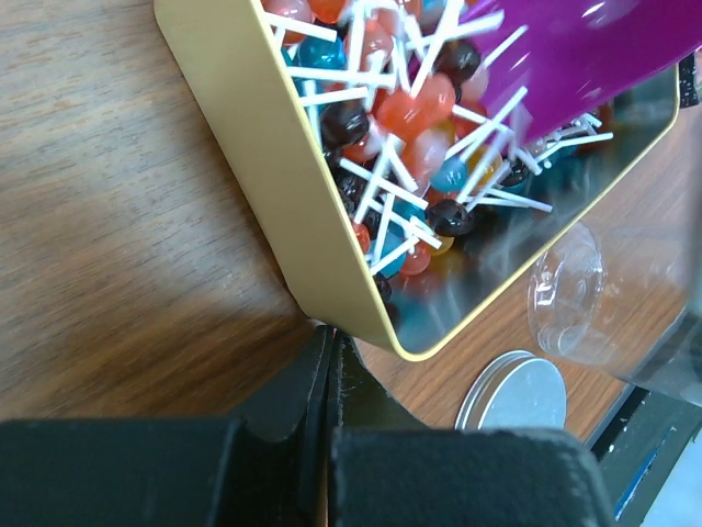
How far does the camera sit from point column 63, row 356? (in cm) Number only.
10.9
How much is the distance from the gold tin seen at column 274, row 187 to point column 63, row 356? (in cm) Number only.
7.0
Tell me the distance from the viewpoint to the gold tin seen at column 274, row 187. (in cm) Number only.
11.1
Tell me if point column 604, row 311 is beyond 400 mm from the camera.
no
